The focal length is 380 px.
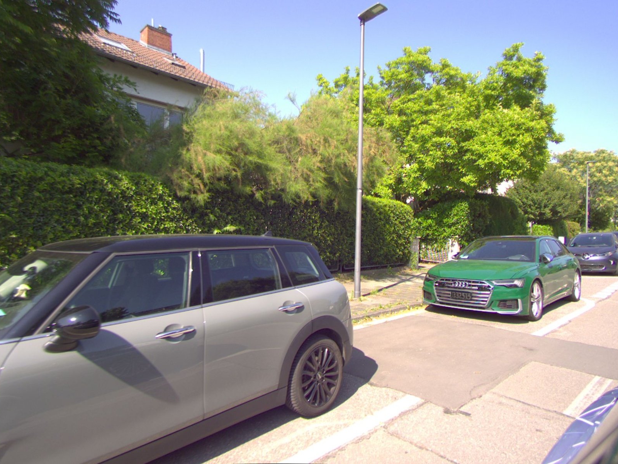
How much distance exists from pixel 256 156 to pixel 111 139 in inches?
165

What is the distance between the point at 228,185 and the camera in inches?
320

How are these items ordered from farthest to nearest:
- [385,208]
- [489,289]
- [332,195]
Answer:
[385,208], [332,195], [489,289]

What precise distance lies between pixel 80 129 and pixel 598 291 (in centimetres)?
1352

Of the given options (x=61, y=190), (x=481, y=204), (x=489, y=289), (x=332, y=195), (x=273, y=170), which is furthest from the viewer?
(x=481, y=204)

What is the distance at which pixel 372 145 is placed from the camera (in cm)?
936

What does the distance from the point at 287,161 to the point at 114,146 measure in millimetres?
4300

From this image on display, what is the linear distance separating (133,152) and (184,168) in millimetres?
1176

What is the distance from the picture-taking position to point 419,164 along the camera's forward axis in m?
16.8

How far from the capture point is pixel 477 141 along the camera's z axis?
13854 mm

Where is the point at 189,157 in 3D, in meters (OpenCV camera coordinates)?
(-2.24, -1.33, 7.04)

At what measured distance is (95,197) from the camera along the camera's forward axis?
6.16m

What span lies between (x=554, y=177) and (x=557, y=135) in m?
15.7

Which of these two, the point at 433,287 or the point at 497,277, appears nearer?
the point at 497,277

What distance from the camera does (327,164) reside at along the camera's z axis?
8.82m

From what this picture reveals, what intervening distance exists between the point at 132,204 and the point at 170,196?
77 centimetres

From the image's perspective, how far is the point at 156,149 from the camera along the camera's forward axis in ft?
25.1

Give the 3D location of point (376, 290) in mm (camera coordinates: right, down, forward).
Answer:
(1482, 1236, 8633)

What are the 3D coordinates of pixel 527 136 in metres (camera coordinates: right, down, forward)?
(6.97, -2.96, 12.87)

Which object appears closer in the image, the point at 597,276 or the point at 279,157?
the point at 279,157

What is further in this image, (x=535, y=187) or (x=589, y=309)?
(x=535, y=187)

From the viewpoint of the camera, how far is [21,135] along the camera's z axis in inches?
343

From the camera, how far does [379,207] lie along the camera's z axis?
11974 millimetres
